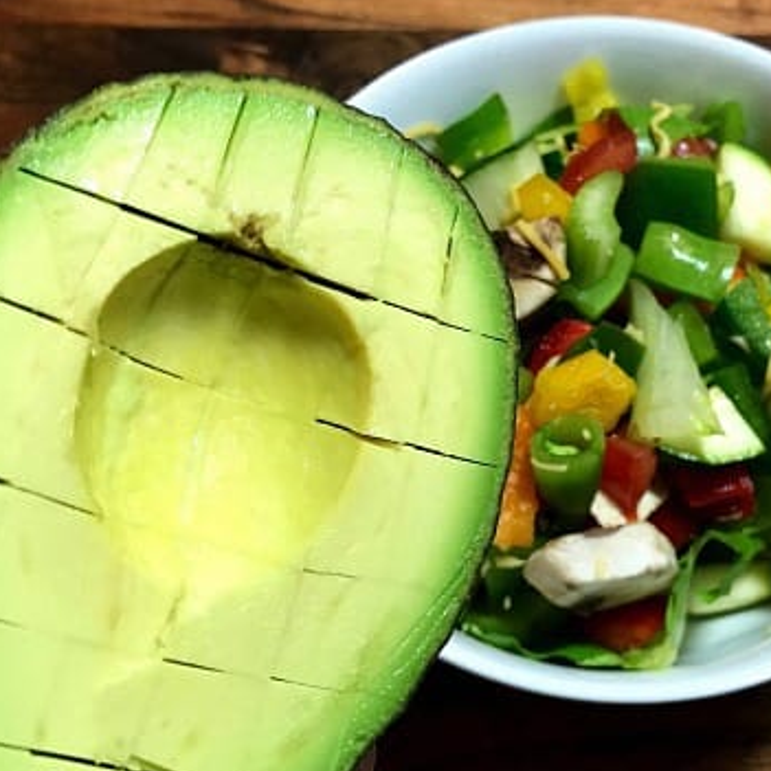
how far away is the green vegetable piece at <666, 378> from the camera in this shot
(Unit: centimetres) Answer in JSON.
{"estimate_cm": 41.3}

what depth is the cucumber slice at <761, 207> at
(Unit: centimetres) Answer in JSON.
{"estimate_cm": 43.9}

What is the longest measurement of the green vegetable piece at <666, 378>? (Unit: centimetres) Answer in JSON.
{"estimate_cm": 3.4}

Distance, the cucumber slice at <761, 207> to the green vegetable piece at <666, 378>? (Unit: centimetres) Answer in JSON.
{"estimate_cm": 5.0}

